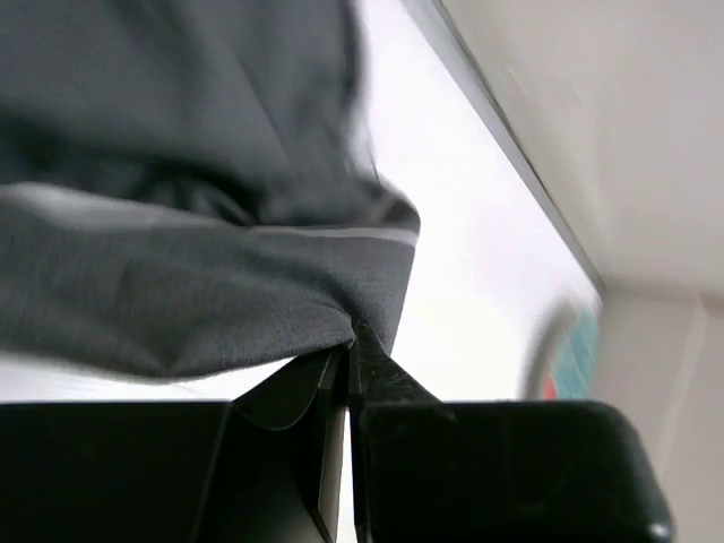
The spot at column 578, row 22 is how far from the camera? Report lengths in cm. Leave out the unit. 31.5
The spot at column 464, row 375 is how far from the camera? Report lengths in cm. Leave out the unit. 45.7
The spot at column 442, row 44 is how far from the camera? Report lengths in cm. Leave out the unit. 33.5
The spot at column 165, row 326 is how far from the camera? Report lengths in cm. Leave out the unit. 19.4
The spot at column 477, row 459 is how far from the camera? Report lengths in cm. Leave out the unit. 3.1
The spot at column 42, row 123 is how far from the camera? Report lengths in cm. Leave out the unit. 16.1
